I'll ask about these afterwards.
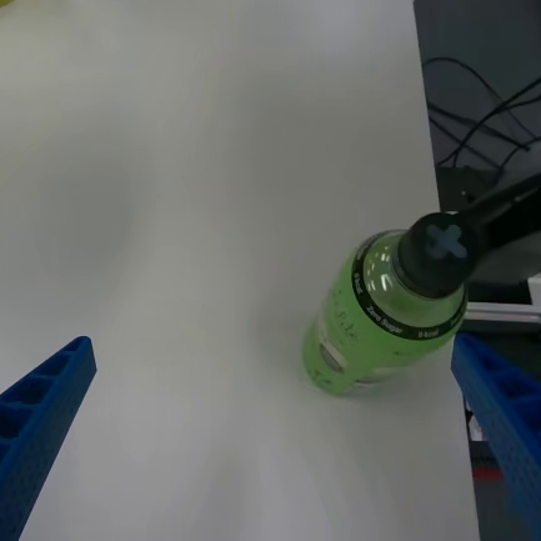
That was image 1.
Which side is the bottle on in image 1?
right
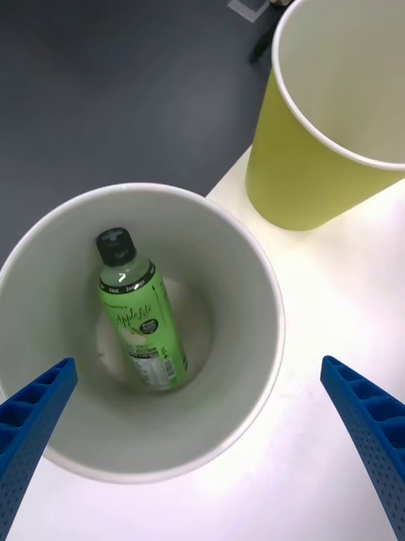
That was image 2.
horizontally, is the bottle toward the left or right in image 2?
left
